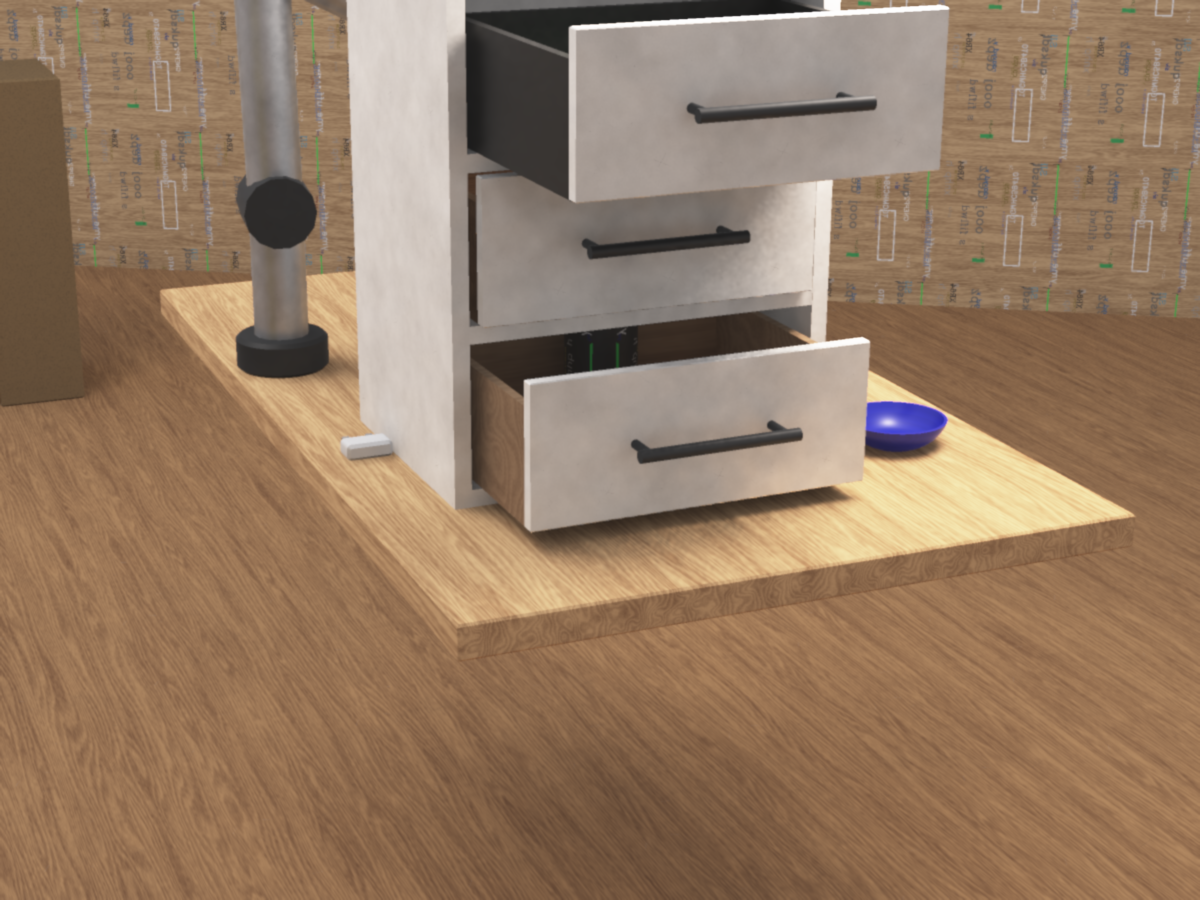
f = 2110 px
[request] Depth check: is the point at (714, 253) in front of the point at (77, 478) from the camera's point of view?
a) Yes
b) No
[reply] a
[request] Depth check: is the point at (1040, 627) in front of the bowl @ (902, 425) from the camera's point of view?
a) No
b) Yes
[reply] a
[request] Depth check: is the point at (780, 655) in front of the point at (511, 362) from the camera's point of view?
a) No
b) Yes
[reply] a
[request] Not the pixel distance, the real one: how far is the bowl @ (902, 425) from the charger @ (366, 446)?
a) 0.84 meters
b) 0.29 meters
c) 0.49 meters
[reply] c
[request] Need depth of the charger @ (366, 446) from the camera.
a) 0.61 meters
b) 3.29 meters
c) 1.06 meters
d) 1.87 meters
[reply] d
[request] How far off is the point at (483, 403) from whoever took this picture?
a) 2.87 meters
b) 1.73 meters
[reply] b
